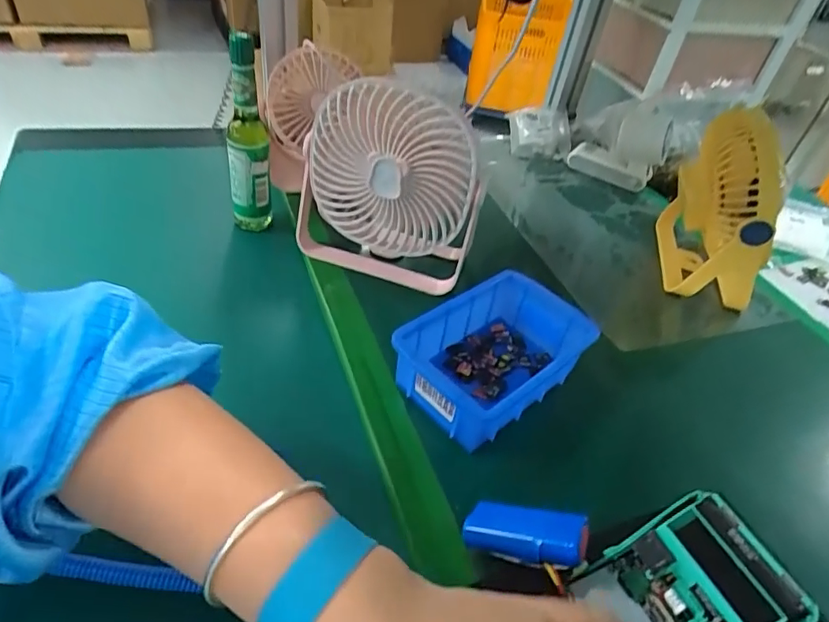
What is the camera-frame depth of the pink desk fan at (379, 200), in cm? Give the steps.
Edges: (419, 90), (363, 274)
Physical size across the view ≈ 17.5 cm
Apparent size = √((419 - 363)² + (274 - 90)²) = 192 px
Focal length ≈ 530 px
Depth = focal length · physical size / apparent size = 530 · 17.5 / 192 = 48.3 cm
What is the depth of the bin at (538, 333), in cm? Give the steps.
Edges: (421, 409), (559, 297)
Physical size across the view ≈ 14.0 cm
Apparent size = √((559 - 421)² + (409 - 297)²) = 178 px
Depth = focal length · physical size / apparent size = 530 · 14.0 / 178 = 41.7 cm
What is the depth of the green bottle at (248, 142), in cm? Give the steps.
Edges: (243, 31), (251, 231)
Physical size across the view ≈ 19.4 cm
Apparent size = √((251 - 243)² + (231 - 31)²) = 200 px
Depth = focal length · physical size / apparent size = 530 · 19.4 / 200 = 51.4 cm
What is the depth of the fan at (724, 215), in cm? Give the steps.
Edges: (745, 106), (693, 295)
Physical size across the view ≈ 19.9 cm
Apparent size = √((745 - 693)² + (295 - 106)²) = 196 px
Depth = focal length · physical size / apparent size = 530 · 19.9 / 196 = 53.8 cm
